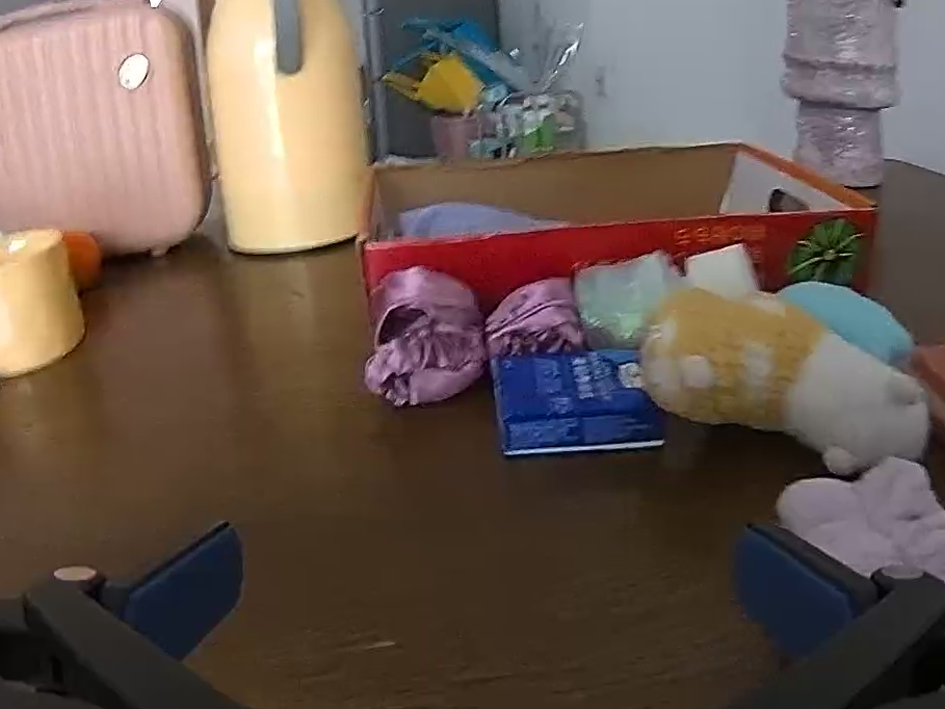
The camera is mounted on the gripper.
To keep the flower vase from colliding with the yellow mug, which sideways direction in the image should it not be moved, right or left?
Left

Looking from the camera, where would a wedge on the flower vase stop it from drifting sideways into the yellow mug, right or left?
Left

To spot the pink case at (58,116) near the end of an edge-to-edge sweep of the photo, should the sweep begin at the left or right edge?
Right

